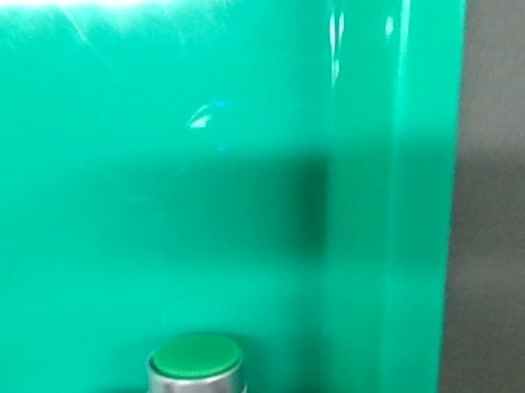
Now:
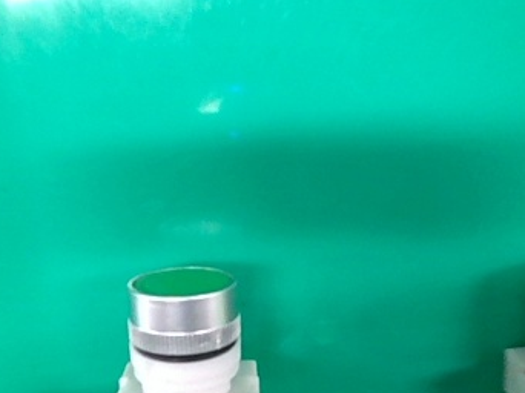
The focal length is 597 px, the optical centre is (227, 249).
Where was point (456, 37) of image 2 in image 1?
[62, 125]
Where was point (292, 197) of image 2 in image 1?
out of view
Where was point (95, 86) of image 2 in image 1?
out of view
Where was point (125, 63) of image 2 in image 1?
out of view
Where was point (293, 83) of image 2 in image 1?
out of view
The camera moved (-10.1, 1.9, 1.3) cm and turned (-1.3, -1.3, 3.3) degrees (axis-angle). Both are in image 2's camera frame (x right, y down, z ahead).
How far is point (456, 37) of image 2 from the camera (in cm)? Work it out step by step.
Same point in image 1: (62, 125)
Lens distortion: small
Without the rotation = (62, 125) rotated by (1.3, 1.3, -3.3) degrees = (69, 121)
Disparity in x = 69 − 456 = -387 px
Pixels from centre = 69 − 227 = -158 px
Depth = (focal length × move right − pixels from centre × move ahead) / disparity = (597 × (-10.1) − (-158) × 1.3) / (-387) = (-6029.7 − (-205.4)) / (-387) = -5824.3 / (-387) = 15.0 cm
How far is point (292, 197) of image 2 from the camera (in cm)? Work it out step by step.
Same point in image 1: out of view, so can't triangulate
Estimated depth ≈ 16.3 cm
